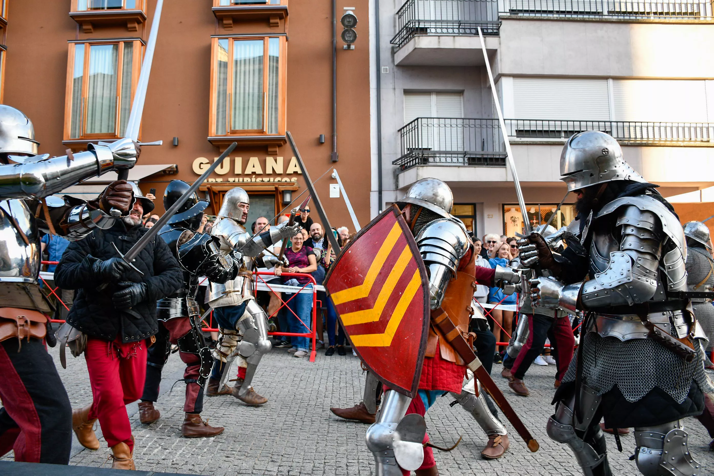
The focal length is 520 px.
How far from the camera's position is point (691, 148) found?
11453 mm

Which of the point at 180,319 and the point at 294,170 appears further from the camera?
the point at 294,170

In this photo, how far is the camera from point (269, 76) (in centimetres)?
1165

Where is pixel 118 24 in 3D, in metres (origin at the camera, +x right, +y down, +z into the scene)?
(-5.52, -4.94, 12.05)

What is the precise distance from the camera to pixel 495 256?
7.15 meters

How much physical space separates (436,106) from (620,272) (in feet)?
34.1

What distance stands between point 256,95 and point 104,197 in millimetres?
9426

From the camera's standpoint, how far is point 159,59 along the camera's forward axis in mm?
11836

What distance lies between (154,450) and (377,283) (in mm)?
2099

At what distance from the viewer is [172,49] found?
38.9ft

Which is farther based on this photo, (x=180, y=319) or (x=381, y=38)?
(x=381, y=38)

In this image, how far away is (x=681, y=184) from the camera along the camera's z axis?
11.7m

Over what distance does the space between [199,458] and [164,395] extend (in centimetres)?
177

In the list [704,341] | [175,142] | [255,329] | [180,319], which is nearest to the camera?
[704,341]

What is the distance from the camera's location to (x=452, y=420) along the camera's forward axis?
4215mm

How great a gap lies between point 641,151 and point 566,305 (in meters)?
10.5

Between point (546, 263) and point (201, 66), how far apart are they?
11.0 meters

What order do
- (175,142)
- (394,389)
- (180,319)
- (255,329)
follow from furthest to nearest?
(175,142), (255,329), (180,319), (394,389)

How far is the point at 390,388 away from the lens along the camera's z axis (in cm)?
221

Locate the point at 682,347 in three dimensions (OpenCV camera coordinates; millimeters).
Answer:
(1394, 467, 2227)

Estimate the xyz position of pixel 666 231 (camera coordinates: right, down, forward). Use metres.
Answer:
(1.32, -0.03, 2.21)

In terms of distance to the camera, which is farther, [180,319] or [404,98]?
[404,98]

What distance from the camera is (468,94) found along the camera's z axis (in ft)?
39.4
